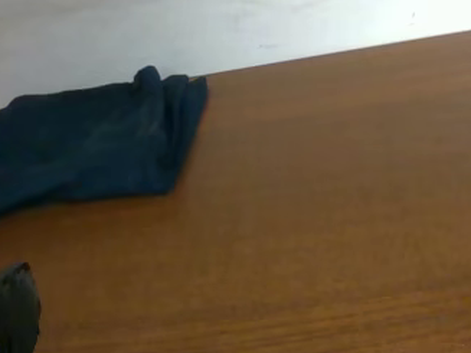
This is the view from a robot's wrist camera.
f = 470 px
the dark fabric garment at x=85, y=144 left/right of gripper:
left
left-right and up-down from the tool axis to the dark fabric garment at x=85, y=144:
left 18.6 cm, then down 15.9 cm
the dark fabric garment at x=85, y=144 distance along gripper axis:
34.2 cm
